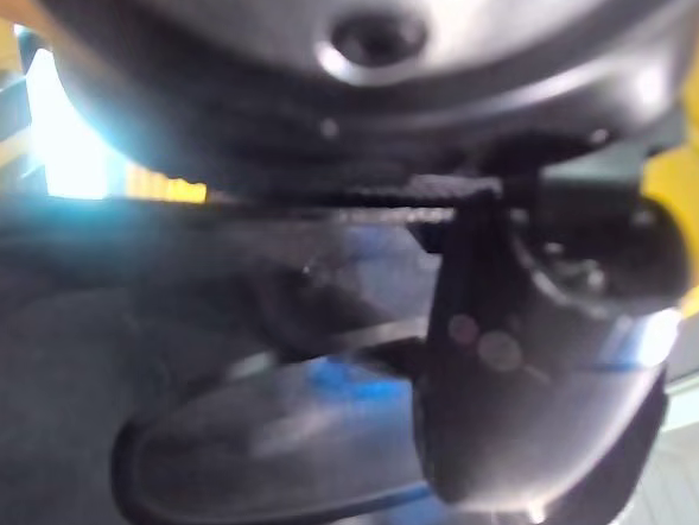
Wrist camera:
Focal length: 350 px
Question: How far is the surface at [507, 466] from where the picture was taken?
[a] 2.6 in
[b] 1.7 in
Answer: a

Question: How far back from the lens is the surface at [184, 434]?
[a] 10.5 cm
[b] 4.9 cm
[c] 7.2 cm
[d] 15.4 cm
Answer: a

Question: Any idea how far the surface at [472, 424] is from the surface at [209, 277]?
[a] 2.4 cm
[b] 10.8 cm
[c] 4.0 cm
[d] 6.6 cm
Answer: d

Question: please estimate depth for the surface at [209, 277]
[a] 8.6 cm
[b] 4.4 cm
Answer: a

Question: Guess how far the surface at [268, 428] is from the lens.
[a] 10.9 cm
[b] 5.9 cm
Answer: a

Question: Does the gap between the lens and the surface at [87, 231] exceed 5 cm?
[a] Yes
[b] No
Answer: a

